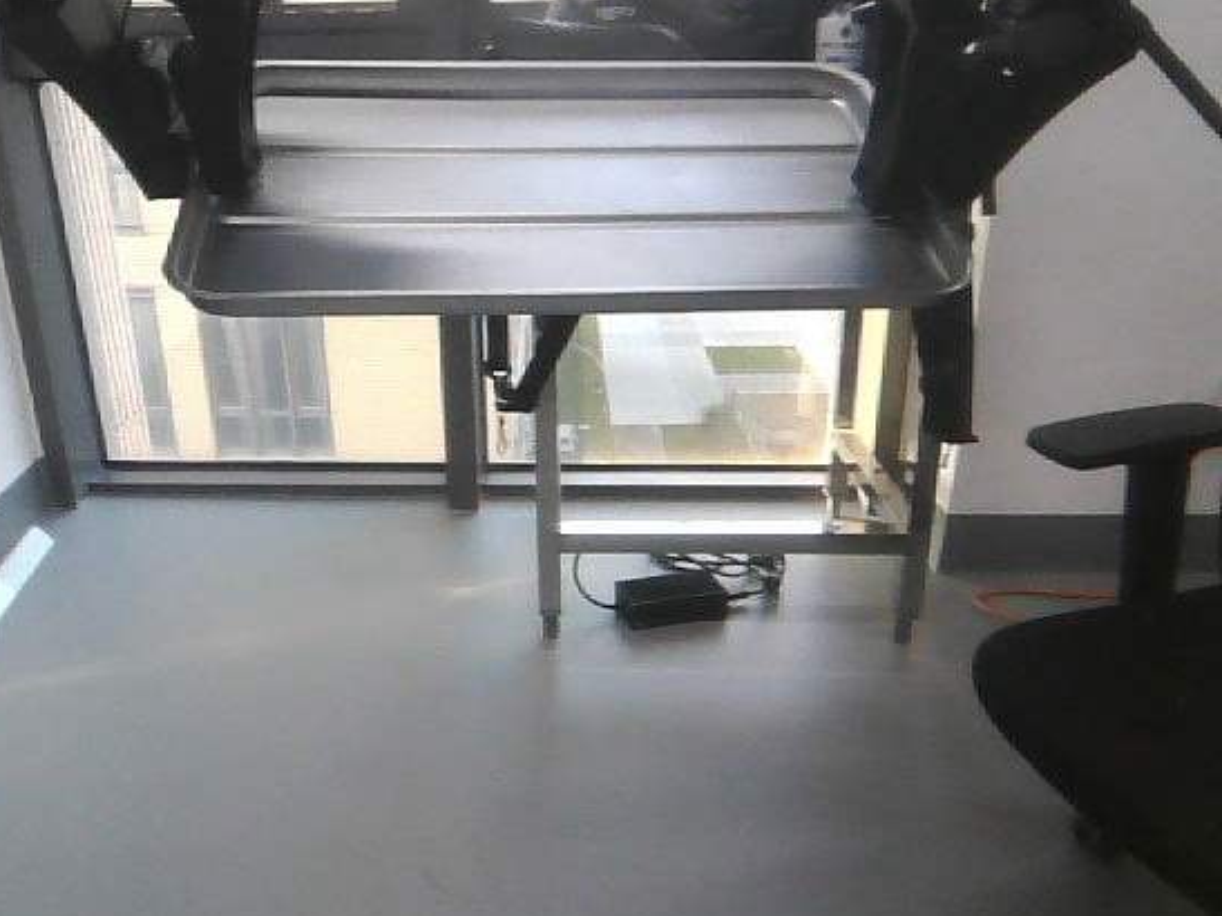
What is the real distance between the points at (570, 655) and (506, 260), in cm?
148.6
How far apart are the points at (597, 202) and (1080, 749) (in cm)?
74.7
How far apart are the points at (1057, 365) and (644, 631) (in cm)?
82.0
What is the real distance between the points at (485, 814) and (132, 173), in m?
1.205
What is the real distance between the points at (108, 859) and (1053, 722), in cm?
107.3
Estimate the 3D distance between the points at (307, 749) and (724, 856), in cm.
59.5
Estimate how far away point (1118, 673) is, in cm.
97.9
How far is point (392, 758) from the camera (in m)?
1.545
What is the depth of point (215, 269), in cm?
32.6
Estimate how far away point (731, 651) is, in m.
1.762
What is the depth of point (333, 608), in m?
1.896
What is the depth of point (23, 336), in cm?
221.3
